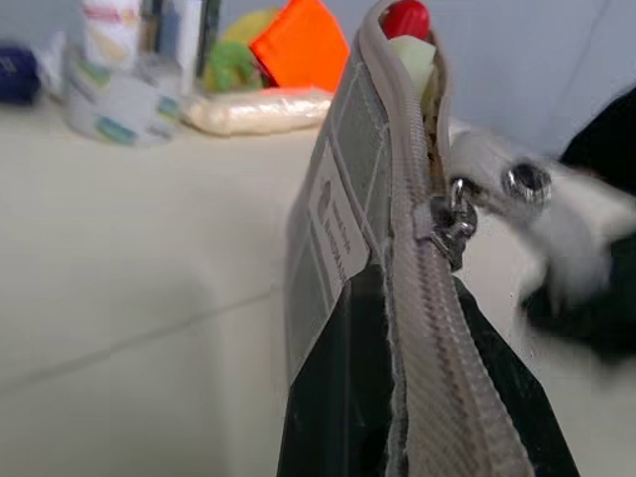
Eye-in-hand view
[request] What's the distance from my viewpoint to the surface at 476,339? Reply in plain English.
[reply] It's 6.4 centimeters away.
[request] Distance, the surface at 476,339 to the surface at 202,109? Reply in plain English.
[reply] Approximately 45.1 centimeters.
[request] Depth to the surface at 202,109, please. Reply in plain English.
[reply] I'd say 47.4 centimeters.
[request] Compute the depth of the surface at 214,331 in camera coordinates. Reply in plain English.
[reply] Around 25.3 centimeters.
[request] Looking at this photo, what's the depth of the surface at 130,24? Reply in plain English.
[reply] The surface at 130,24 sits about 43.0 centimeters away.
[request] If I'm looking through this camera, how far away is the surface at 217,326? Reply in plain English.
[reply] It's about 25.6 centimeters away.
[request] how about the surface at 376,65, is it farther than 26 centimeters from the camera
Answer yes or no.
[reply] no
